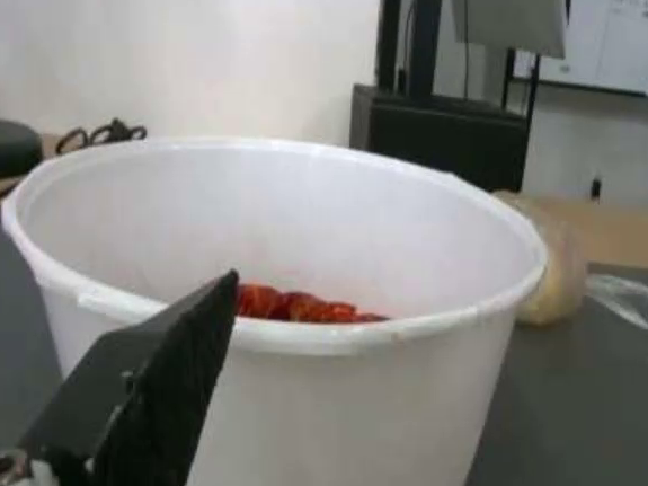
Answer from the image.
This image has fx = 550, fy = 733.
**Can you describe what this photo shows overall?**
A large white tub stands on a dark table, with some glossy red items visible inside it. A black gripper finger reaches in from the lower left. Behind the tub are a pale wall, some black equipment and a yellowish bag-like object.

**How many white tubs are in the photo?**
There is one white tub.

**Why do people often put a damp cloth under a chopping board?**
The damp cloth grips the counter and stops the board from sliding while they cut.

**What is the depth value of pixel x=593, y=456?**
Depth: 27.0cm.

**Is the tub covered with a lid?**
No, the tub is open at the top.

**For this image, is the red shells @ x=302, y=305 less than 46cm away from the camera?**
Yes.

